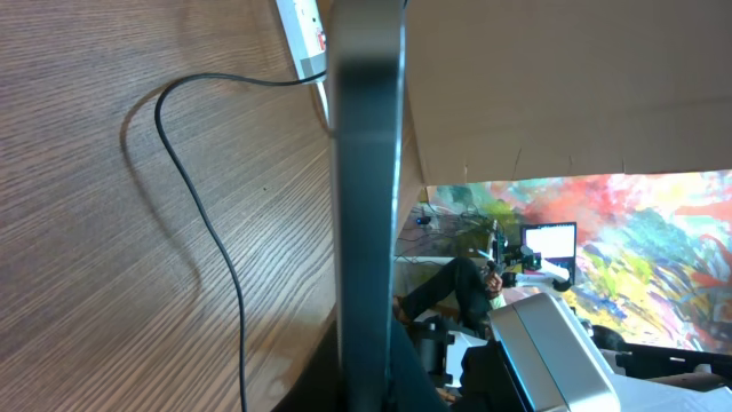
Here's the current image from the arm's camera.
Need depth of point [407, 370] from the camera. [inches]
The camera is 3 inches from point [407, 370].
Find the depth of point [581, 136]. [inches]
The camera is 30 inches from point [581, 136].
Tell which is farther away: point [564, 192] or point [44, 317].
The farther one is point [564, 192].
